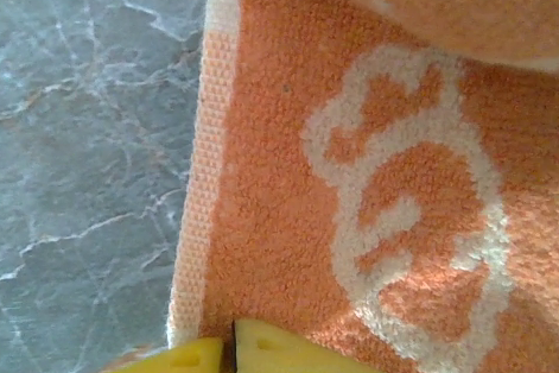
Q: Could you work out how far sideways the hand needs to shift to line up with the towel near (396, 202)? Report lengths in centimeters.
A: 3 right
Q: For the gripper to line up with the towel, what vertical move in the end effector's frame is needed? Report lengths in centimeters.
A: 3 up
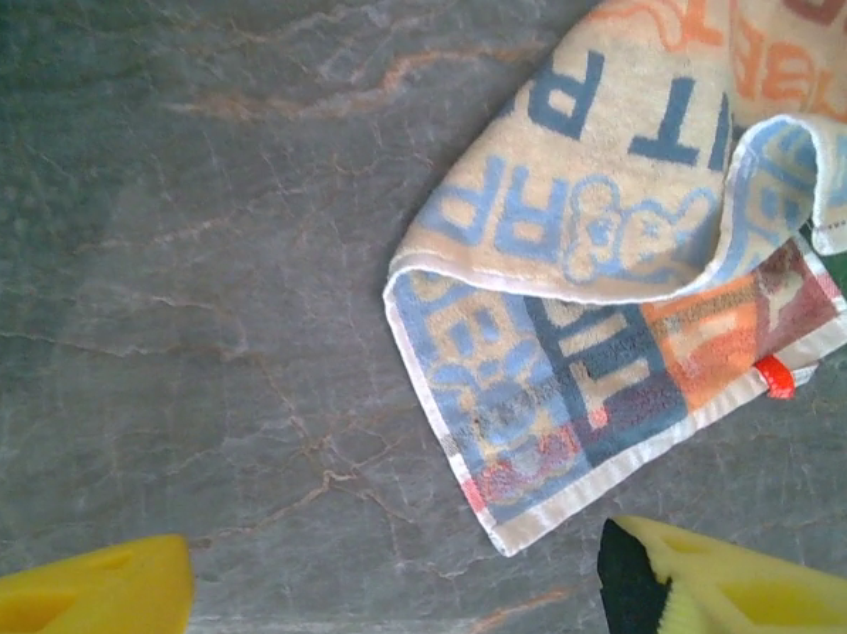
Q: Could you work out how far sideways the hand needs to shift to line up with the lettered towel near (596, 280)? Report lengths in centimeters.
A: 10 right
